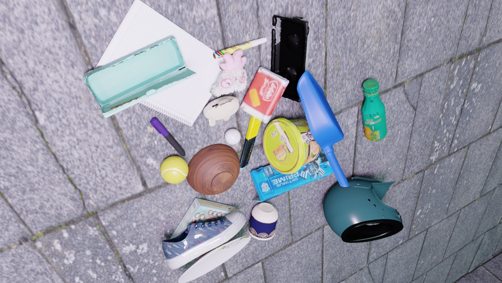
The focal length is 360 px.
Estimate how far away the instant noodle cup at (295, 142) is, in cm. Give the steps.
Edge pixels: (263, 147), (320, 147)
True size across the view ≈ 15.1 cm
Size in pixels = 320 − 263 = 57 px
Distance = focal length × true size / size in pixels = 360 × 15.1 / 57 = 95.4 cm
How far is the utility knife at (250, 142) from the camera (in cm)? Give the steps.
Edge pixels: (256, 118), (241, 168)
True size across the view ≈ 13.8 cm
Size in pixels = √((256 − 241)² + (168 − 118)²) = 52 px
Distance = focal length × true size / size in pixels = 360 × 13.8 / 52 = 95.5 cm
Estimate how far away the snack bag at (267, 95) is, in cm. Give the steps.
Edge pixels: (275, 73), (253, 116)
True size across the view ≈ 11.5 cm
Size in pixels = √((275 − 253)² + (116 − 73)²) = 48 px
Distance = focal length × true size / size in pixels = 360 × 11.5 / 48 = 86.2 cm
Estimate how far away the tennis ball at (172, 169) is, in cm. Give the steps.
Edge pixels: (159, 169), (188, 169)
True size across the view ≈ 6.8 cm
Size in pixels = 188 − 159 = 29 px
Distance = focal length × true size / size in pixels = 360 × 6.8 / 29 = 84.4 cm
